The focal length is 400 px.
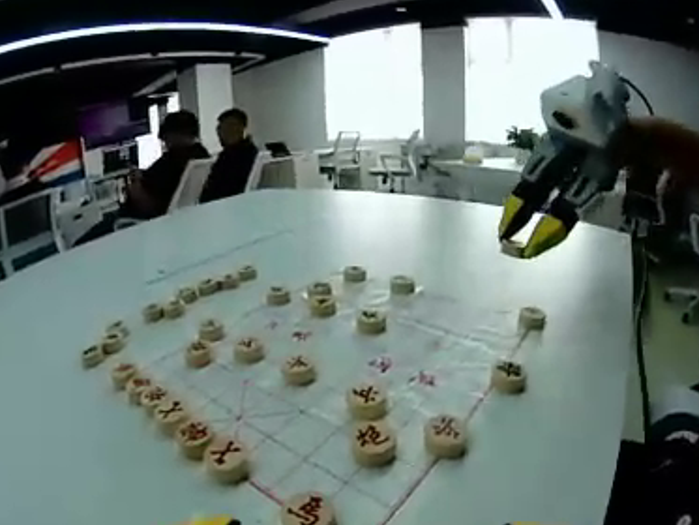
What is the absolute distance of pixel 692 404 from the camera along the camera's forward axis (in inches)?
12.13

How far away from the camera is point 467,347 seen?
307 millimetres

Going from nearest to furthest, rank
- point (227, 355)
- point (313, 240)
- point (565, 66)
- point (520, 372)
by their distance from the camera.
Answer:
point (520, 372) → point (227, 355) → point (313, 240) → point (565, 66)

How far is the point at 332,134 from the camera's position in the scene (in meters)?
5.546

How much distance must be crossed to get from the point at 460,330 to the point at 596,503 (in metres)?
0.200

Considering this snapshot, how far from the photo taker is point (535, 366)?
0.900 feet

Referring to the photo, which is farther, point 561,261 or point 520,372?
point 561,261

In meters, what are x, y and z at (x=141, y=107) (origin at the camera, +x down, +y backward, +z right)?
(-1.343, -2.730, -1.659)

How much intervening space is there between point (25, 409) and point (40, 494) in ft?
0.407

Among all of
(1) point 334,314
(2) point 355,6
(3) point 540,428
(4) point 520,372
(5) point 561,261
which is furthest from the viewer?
(2) point 355,6

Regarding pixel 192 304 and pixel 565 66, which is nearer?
pixel 192 304

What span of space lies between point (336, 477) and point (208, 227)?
0.734 metres

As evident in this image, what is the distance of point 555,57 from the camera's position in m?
3.651

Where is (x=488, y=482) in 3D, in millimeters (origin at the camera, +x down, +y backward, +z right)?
(113, -175, 74)

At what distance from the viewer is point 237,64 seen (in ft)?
19.450

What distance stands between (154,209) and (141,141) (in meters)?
1.446

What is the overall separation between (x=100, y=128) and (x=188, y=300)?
3.112 m

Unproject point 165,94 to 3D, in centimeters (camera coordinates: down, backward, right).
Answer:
(-316.7, -610.8, -322.5)

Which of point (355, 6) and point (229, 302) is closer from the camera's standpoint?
point (229, 302)

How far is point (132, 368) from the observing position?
284mm

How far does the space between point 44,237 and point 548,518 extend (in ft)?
9.530

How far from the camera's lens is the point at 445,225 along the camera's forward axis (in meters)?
0.703

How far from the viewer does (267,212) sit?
0.930m
